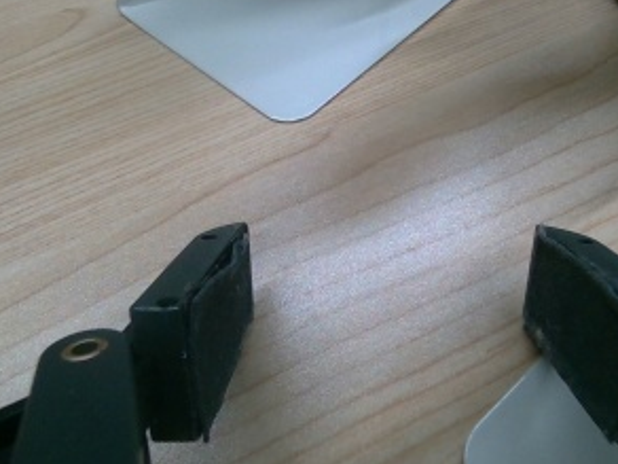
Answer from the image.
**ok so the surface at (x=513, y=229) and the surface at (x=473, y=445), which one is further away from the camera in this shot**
surface at (x=513, y=229)

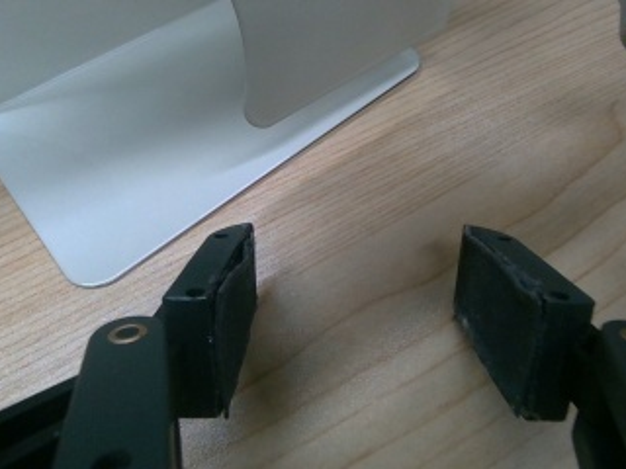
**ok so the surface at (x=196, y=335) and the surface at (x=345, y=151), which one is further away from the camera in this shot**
surface at (x=345, y=151)

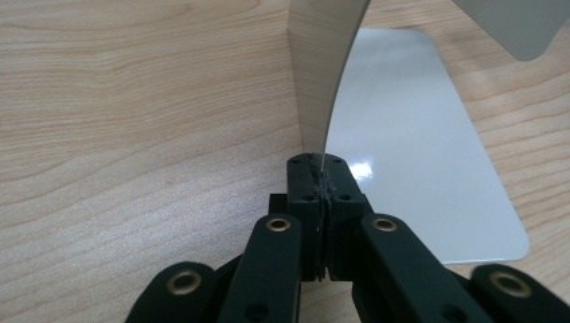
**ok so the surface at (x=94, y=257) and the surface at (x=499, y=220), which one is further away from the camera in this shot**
surface at (x=499, y=220)

